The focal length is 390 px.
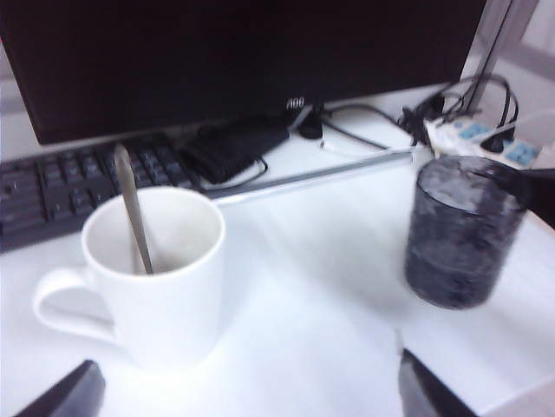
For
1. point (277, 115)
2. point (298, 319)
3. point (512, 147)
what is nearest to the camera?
point (298, 319)

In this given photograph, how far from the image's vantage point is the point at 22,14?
30.5cm

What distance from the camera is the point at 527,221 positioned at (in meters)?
0.484

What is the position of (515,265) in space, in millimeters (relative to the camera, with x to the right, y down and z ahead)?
(248, 60, 425)

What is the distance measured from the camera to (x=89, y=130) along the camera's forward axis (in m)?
0.386

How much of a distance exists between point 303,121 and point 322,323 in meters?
0.334

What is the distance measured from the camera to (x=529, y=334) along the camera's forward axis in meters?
0.358

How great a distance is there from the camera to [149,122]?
40.7 centimetres

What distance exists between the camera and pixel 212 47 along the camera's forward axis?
0.385 meters

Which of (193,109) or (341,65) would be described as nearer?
(193,109)

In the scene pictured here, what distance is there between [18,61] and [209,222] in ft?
0.712

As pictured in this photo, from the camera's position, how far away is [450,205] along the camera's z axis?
0.270 m

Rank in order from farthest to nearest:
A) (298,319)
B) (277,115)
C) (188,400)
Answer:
(277,115)
(298,319)
(188,400)

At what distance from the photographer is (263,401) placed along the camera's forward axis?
292 millimetres

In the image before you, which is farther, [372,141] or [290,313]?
[372,141]

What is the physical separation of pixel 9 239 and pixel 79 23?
202 millimetres

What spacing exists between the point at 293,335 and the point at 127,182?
0.184 metres

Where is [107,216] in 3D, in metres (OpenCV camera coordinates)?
(-0.117, 0.005, 0.260)

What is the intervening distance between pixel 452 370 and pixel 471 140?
462mm

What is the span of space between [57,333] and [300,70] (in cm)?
35.0

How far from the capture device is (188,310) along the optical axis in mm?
250

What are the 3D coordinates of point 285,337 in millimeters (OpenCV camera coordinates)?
(1, 108, 334)

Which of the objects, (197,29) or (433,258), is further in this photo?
(197,29)
